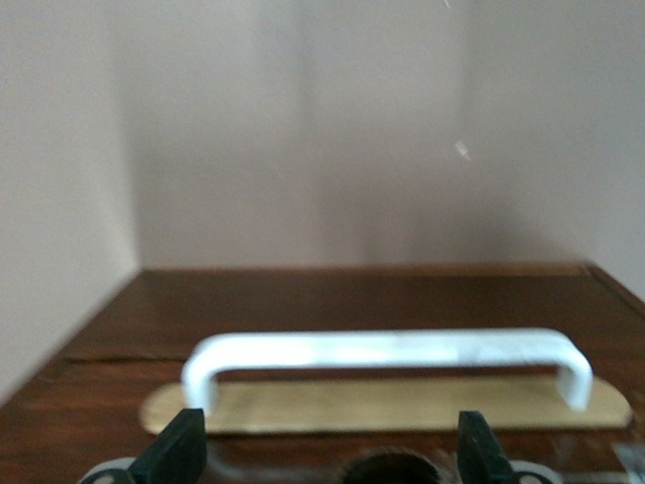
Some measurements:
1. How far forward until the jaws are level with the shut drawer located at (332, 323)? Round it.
Roughly 9 cm.
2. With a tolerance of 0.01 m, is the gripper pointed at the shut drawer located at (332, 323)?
no
